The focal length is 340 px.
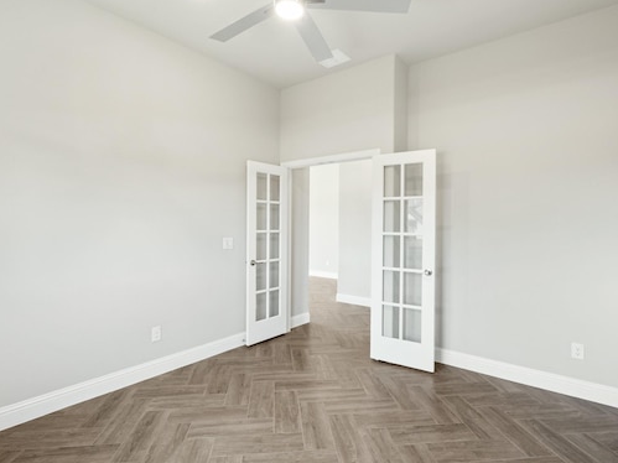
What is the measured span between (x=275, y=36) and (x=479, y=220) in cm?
261

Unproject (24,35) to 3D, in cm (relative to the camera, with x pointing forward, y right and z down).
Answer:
(248, -200, -138)

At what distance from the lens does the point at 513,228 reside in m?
3.04

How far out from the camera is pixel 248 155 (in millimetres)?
4069

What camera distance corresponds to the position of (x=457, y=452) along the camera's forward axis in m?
2.10

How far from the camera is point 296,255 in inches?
185

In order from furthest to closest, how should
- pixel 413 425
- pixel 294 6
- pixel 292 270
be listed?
pixel 292 270, pixel 413 425, pixel 294 6

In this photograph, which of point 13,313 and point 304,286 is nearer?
point 13,313

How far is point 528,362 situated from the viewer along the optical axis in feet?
9.72

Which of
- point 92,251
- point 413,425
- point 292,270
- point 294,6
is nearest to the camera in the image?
point 294,6

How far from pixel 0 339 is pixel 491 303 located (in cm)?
390

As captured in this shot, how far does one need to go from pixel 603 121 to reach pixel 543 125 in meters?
0.41

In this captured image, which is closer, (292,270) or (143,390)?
(143,390)

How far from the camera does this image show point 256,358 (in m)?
3.63

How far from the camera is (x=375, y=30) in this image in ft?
10.0

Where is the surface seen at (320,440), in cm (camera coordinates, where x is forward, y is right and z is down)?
(224, 8, 137)

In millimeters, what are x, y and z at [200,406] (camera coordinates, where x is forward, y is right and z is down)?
(2685, -842, 1364)

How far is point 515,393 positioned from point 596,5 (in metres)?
3.20

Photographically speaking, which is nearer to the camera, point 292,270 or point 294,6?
point 294,6

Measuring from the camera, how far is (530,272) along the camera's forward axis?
2.95 metres

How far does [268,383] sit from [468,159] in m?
2.85

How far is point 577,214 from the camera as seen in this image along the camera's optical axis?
2725mm

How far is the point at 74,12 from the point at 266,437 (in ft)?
11.4
